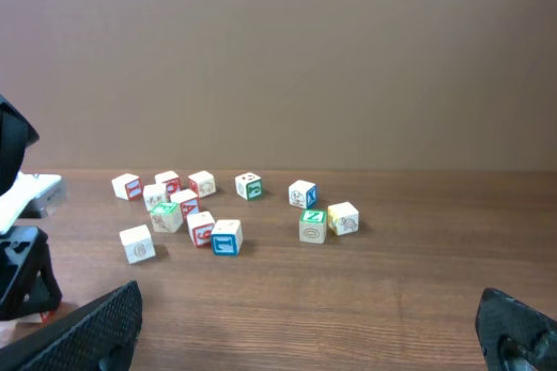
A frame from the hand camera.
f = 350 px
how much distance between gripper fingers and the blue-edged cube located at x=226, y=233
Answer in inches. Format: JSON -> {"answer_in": 13.0}
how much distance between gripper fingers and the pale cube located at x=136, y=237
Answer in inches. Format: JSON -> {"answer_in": 14.5}
